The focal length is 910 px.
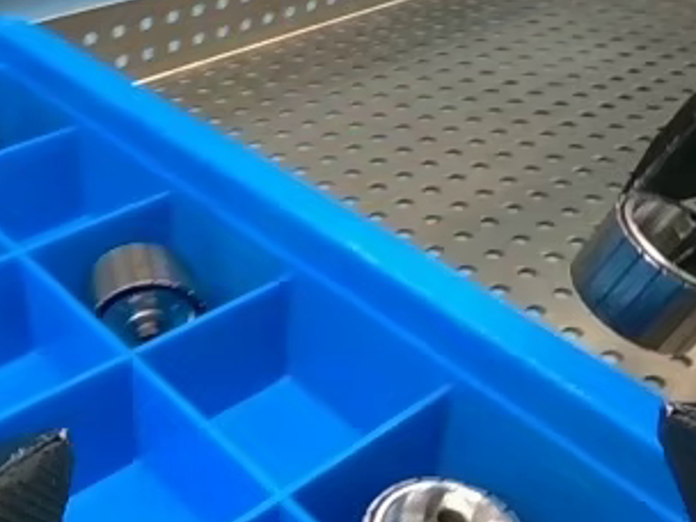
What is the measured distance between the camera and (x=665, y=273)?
0.660 feet

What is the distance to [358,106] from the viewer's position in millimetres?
485

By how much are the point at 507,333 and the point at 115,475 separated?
4.35 inches

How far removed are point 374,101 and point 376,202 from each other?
104 mm

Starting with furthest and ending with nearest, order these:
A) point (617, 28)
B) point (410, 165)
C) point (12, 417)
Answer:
point (617, 28), point (410, 165), point (12, 417)

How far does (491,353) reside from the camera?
209mm

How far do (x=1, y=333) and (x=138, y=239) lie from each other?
0.172 ft

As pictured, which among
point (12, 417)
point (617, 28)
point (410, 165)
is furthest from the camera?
point (617, 28)

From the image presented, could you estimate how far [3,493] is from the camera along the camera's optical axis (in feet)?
0.261

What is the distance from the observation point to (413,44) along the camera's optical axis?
55.4 centimetres

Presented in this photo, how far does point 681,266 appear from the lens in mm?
201

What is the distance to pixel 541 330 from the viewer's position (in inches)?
8.33

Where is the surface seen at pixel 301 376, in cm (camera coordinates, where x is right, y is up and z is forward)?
(-1.4, -3.5, 26.7)

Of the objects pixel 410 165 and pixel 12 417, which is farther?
pixel 410 165

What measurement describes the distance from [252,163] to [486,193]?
0.176 m

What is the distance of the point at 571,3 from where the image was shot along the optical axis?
24.29 inches

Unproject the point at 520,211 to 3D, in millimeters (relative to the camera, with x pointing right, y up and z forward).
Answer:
(75, 21, 404)

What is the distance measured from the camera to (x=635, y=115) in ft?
1.602

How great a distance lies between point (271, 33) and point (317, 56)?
0.046 metres

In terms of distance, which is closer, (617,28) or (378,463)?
(378,463)

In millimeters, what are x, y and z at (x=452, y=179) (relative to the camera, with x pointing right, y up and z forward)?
(48, 37, 427)

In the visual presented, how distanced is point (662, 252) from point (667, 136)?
29 mm

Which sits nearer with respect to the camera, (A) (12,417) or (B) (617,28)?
(A) (12,417)
